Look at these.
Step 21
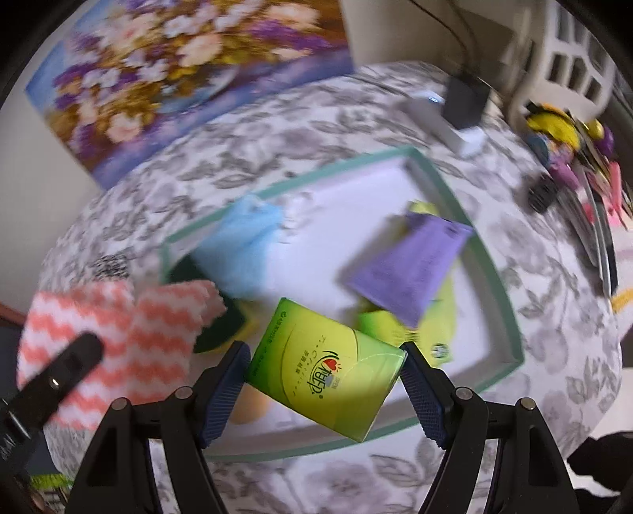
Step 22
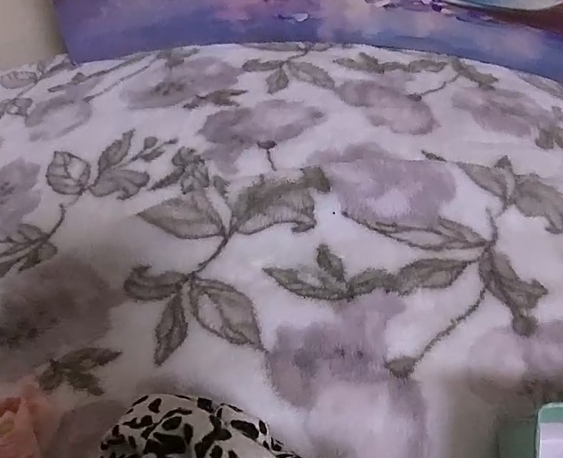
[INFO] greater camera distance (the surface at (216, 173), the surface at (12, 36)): surface at (12, 36)
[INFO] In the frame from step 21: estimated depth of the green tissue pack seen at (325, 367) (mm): 97
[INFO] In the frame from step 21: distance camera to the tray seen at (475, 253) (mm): 178
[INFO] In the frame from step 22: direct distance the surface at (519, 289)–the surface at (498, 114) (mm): 132
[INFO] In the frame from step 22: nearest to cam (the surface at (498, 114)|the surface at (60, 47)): surface at (498, 114)
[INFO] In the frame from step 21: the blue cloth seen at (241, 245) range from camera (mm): 173
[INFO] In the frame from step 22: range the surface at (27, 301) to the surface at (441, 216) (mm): 180
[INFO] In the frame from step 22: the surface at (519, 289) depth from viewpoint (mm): 168
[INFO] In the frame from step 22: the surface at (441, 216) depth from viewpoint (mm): 191
